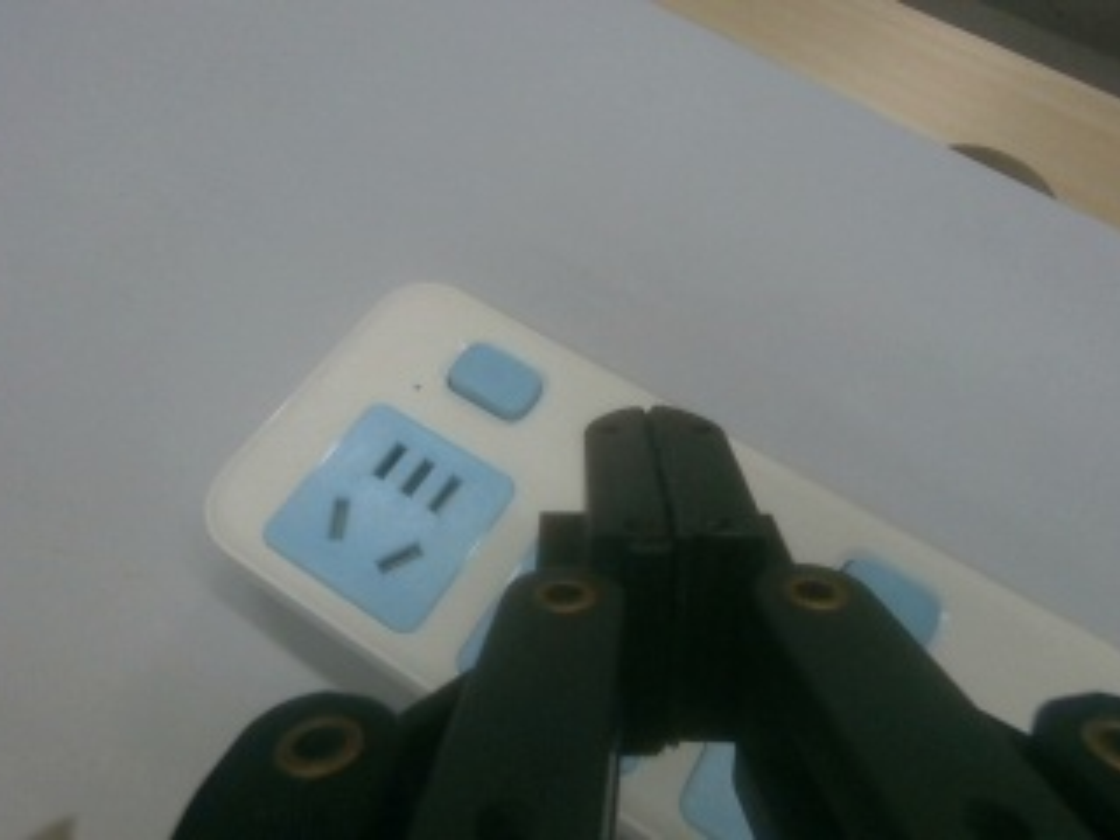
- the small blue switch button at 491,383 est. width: 12 millimeters.
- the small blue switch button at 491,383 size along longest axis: 19 millimeters.
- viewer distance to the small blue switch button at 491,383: 151 millimeters.
